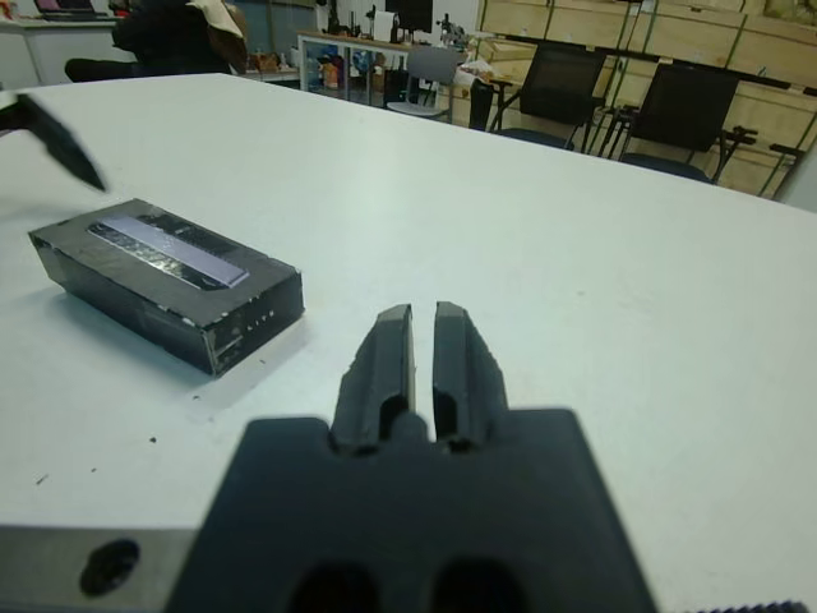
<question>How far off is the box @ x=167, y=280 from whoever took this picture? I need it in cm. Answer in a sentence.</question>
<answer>The distance between the lens and the box @ x=167, y=280 is 15.9cm.</answer>
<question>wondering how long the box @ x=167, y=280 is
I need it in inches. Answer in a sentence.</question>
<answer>The span of the box @ x=167, y=280 along its longest direction is 4.8in.</answer>
